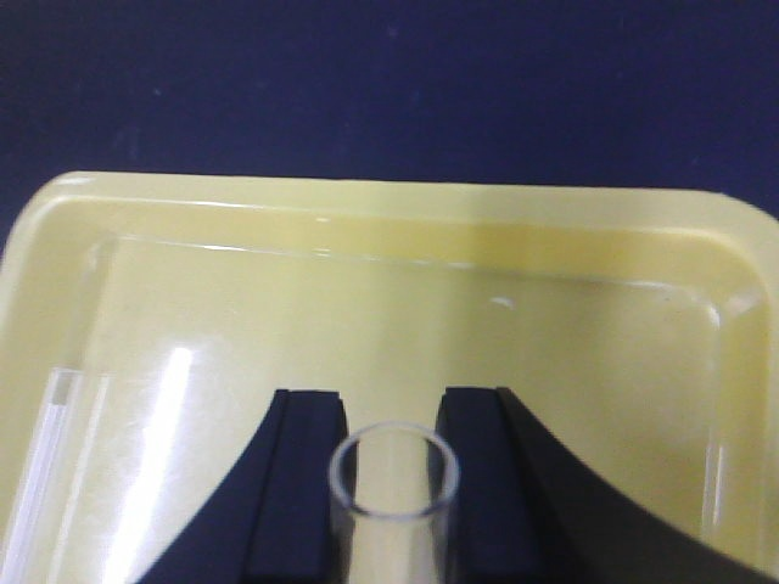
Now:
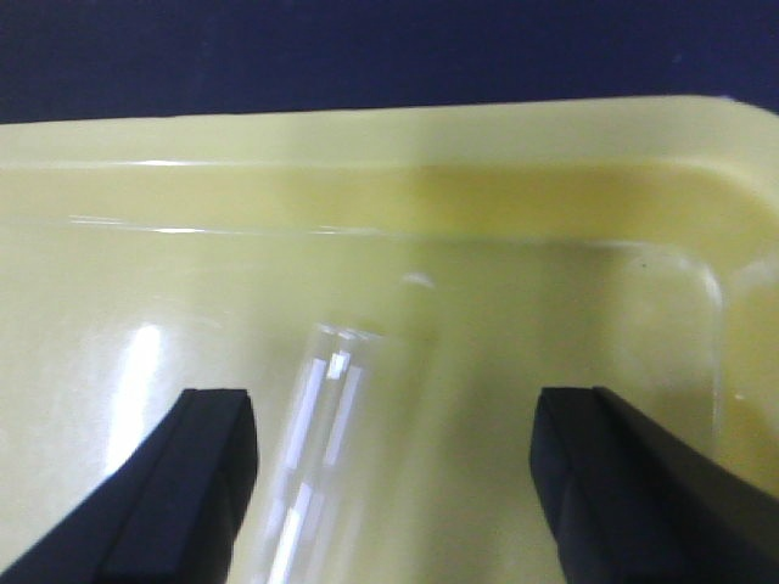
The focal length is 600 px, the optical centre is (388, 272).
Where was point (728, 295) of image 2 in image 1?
[723, 321]
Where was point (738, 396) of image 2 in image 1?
[728, 390]
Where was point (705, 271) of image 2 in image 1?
[708, 305]
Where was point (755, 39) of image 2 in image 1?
[749, 149]
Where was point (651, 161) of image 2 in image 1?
[672, 229]
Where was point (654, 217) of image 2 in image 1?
[673, 266]
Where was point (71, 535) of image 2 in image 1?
on the gripper
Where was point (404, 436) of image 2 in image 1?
hidden
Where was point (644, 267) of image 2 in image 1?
[667, 300]
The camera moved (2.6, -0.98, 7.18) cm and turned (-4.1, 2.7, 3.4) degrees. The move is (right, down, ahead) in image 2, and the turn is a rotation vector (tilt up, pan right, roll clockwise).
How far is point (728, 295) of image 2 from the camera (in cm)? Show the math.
Match in image 1: (723, 321)
Lens distortion: small
Without the rotation = (723, 321) rotated by (4.1, -2.7, -3.4) degrees = (687, 259)
Shift in x = 687 - 728 = -41 px
Pixels from centre = 687 - 388 = 299 px
Depth = (focal length × move right - pixels from centre × move ahead) / shift = (600 × 2.6 - 299 × 7.18) / (-41) = (1560 - 2146.82) / (-41) = -586.82 / (-41) = 14.3 cm
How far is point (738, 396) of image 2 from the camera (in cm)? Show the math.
Match in image 1: (728, 390)
Lens distortion: small
Without the rotation = (728, 390) rotated by (4.1, -2.7, -3.4) degrees = (693, 325)
Shift in y = 325 - 396 = -71 px
Pixels from centre = 325 - 272 = 53 px
Depth = (focal length × move down - pixels from centre × move ahead) / shift = (600 × (-0.98) - 53 × 7.18) / (-71) = (-588 - 380.54) / (-71) = -968.54 / (-71) = 13.6 cm
